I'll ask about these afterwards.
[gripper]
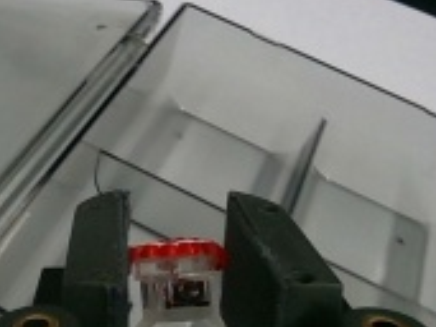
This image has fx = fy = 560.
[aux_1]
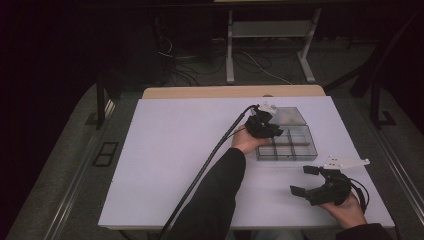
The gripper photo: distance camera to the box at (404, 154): 20.4 cm
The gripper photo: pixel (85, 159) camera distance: 16.1 cm
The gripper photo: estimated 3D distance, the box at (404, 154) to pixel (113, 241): 14.2 cm
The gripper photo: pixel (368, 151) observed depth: 20.8 cm
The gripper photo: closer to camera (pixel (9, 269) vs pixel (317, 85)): pixel (9, 269)
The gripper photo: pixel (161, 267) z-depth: 9.6 cm
